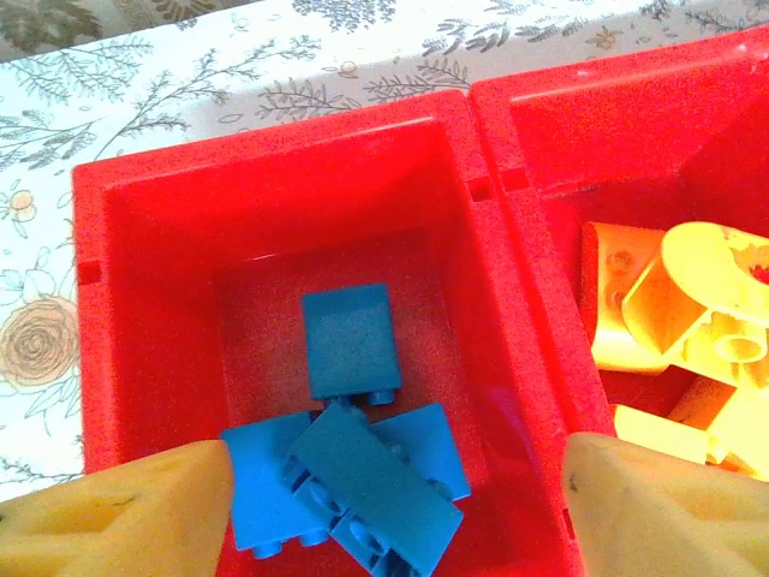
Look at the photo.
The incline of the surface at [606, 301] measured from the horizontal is 23 deg.
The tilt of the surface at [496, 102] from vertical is 89 deg.
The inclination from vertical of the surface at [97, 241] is 88 deg.
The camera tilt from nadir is 15 deg.
